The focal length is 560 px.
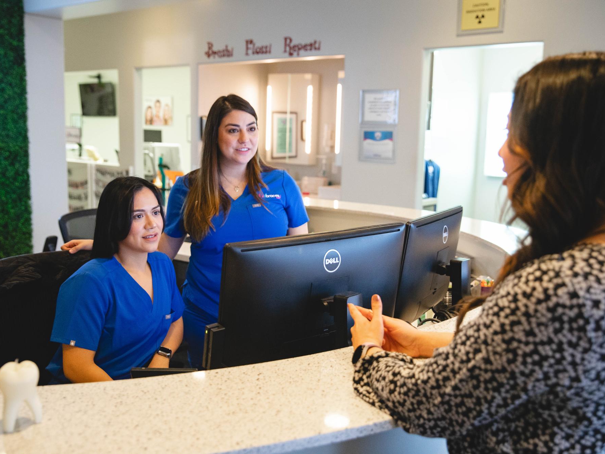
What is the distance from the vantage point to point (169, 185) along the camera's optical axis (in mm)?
5821

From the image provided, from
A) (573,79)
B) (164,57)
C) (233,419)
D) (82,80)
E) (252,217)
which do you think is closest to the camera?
(573,79)

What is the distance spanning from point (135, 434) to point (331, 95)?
7.08 m

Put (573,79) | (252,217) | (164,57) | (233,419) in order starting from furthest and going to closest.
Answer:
(164,57)
(252,217)
(233,419)
(573,79)

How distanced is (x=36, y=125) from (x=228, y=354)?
4341mm

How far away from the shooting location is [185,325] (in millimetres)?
2076

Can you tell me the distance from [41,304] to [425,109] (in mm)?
4237

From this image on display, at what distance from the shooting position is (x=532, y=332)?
0.75 m

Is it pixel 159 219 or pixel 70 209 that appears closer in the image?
pixel 159 219

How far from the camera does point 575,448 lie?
799 millimetres

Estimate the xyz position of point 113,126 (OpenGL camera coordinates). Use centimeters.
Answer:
(-341, 181, -1012)

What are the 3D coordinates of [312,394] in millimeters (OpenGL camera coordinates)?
(18, -310, -1039)

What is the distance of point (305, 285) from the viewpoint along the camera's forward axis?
1.28 meters

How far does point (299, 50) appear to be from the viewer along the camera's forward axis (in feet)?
19.7

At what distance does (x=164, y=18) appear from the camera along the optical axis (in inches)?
286

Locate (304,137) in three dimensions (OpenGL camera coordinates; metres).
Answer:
(0.03, 1.25, -7.88)

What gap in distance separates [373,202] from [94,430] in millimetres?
4920

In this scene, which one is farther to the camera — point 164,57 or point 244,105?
point 164,57

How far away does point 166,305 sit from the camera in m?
1.82

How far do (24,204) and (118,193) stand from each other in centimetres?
364

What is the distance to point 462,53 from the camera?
7.62 metres

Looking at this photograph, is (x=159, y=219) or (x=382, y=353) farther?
(x=159, y=219)

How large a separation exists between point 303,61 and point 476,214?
342 cm
